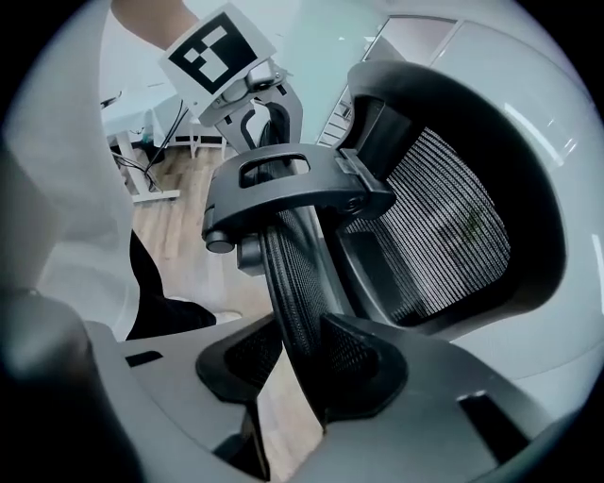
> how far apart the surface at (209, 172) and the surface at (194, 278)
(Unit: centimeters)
99.8 cm or so.
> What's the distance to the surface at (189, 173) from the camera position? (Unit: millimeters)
I'd say 1025 mm.
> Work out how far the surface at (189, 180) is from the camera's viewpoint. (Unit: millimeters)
It's about 991 mm away.
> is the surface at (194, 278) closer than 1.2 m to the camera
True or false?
True
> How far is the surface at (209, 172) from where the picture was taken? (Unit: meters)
Maybe 1.128 m.
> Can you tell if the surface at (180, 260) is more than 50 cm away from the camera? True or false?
True
